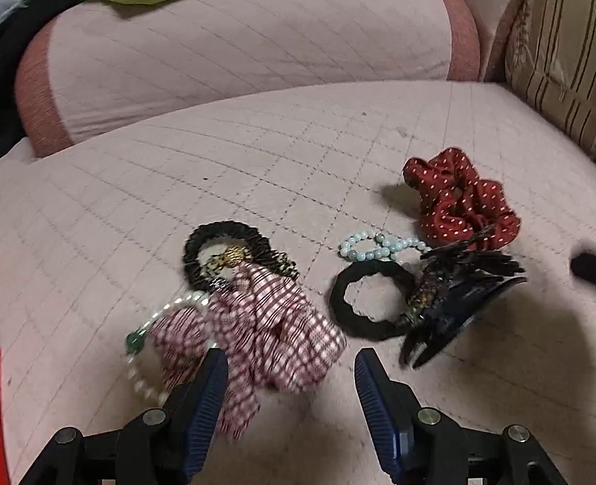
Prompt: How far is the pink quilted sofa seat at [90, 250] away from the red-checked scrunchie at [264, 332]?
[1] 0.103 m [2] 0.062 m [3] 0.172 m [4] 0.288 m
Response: [3]

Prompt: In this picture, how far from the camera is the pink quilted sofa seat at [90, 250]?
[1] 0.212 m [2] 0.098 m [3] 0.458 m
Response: [1]

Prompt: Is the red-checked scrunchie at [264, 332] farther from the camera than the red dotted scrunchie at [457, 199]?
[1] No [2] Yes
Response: [1]

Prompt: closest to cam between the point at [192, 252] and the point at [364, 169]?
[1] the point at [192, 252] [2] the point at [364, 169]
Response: [1]

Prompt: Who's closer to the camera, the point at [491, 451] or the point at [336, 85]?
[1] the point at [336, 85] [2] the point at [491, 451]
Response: [2]

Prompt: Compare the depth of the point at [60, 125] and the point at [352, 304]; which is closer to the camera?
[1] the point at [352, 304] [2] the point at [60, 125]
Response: [1]

